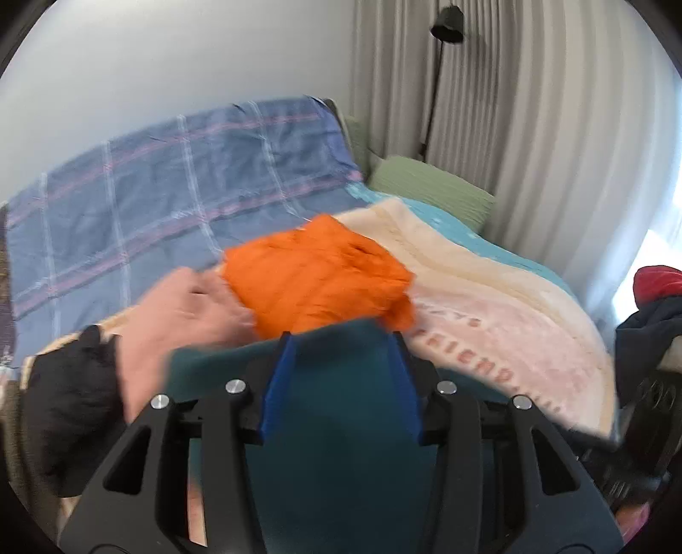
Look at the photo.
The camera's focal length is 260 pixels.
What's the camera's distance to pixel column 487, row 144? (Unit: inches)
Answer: 33.5 inches.
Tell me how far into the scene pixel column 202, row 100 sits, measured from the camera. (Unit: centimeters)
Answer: 77.9 centimeters.
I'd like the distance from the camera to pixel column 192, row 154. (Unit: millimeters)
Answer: 745 millimeters.
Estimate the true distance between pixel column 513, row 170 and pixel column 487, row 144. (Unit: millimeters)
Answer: 150 millimeters.
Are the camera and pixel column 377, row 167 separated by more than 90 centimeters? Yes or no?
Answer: Yes.
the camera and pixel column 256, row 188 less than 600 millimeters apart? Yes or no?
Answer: No.
